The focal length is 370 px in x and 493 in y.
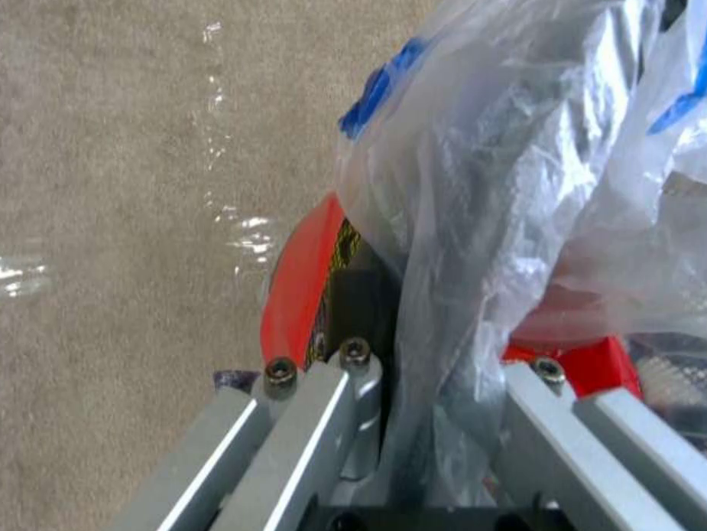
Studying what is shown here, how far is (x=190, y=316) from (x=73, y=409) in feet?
0.39

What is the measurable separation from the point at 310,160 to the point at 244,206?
0.308 ft

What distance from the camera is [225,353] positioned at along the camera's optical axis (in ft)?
1.31

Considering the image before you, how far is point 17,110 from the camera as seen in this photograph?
1.154ft

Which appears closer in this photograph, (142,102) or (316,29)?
(142,102)

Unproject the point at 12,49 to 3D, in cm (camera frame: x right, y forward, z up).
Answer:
(-33.0, 35.5, 15.7)

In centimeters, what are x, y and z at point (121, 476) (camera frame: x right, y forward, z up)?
(-22.3, 35.3, -15.1)

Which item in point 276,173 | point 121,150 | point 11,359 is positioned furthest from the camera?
point 276,173

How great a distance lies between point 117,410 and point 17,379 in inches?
3.30

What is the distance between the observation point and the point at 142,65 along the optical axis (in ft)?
1.31

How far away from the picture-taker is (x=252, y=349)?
41.2 cm

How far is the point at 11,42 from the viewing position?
355 mm

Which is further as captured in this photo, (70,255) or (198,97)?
(198,97)

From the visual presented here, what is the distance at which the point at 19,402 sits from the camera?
0.33m

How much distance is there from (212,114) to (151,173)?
0.276 ft

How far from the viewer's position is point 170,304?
1.266 ft

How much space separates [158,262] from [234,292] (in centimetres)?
8.0

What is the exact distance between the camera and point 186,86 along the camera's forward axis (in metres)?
0.42

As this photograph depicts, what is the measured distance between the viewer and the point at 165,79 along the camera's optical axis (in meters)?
0.41

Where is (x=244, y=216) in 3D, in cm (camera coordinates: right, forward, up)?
(-12.4, 42.7, 4.2)

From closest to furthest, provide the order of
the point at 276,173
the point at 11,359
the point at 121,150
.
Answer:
the point at 11,359
the point at 121,150
the point at 276,173

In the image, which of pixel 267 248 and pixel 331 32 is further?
pixel 331 32

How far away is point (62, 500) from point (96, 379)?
0.270ft
